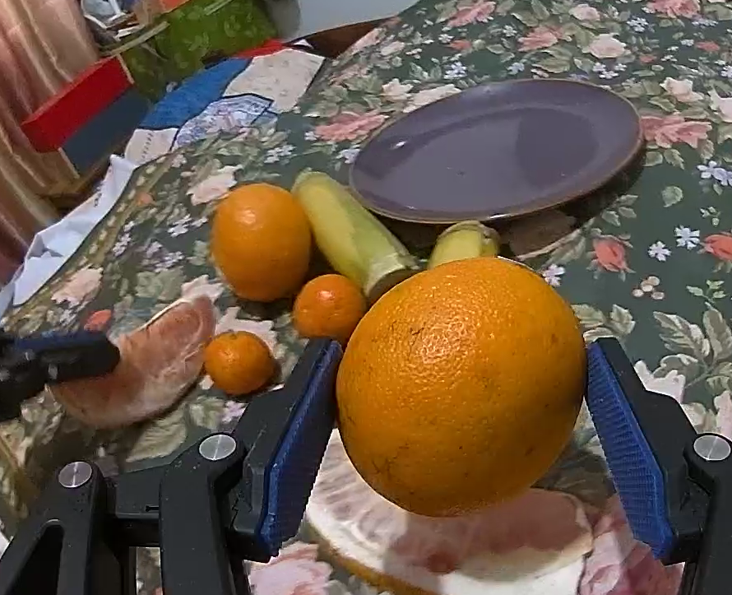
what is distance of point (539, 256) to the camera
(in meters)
0.249

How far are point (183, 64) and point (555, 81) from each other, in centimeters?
146.5

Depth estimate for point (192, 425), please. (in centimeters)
24.0

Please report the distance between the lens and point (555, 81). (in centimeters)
34.9

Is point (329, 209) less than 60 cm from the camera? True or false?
True.

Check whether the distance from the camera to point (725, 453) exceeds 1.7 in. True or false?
True.

